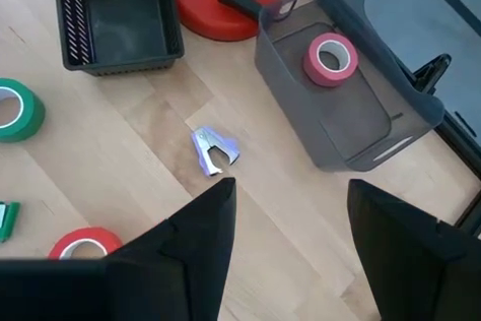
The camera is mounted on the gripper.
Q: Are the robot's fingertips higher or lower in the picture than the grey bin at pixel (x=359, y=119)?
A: Lower
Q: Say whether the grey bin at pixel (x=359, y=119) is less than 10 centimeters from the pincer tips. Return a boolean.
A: False
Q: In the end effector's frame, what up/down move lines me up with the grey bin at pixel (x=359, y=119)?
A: 7.1 centimeters down
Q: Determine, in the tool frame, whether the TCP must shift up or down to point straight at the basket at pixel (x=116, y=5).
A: Up
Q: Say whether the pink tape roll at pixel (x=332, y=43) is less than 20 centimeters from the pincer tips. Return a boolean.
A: False
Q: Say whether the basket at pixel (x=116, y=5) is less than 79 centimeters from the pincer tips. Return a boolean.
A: True
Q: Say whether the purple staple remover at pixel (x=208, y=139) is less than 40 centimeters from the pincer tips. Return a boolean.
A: True
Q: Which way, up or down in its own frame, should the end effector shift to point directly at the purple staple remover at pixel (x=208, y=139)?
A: Down
